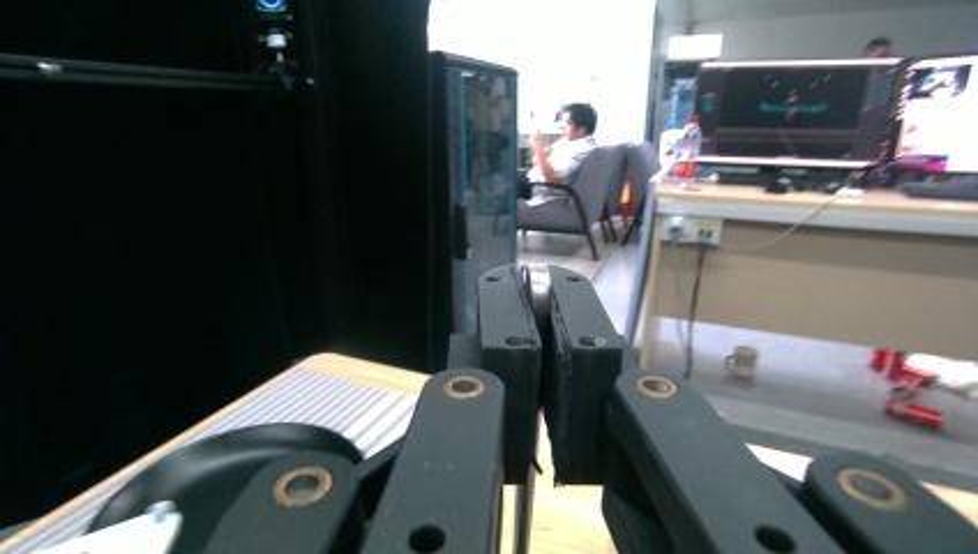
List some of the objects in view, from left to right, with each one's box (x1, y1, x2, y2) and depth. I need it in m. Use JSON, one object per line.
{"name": "wooden desk", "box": [0, 353, 978, 554], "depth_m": 0.421}
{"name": "black curtain", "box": [0, 0, 445, 526], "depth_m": 1.190}
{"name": "black frying pan", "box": [88, 422, 362, 554], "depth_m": 0.453}
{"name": "gray armchair", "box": [517, 145, 625, 261], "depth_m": 3.451}
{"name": "gray armchair", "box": [602, 143, 627, 242], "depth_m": 3.870}
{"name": "gray armchair", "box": [623, 141, 660, 245], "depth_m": 3.722}
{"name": "wooden desk", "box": [639, 185, 978, 367], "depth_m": 1.382}
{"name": "white power socket", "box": [660, 215, 722, 245], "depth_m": 1.547}
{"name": "clear plastic bottle", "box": [674, 113, 701, 187], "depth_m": 1.619}
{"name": "black computer monitor", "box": [697, 58, 902, 169], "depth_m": 1.678}
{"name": "white mug", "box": [724, 346, 759, 379], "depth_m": 1.961}
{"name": "black computer monitor", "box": [893, 53, 978, 173], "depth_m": 1.560}
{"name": "black keyboard", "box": [897, 175, 978, 201], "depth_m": 1.487}

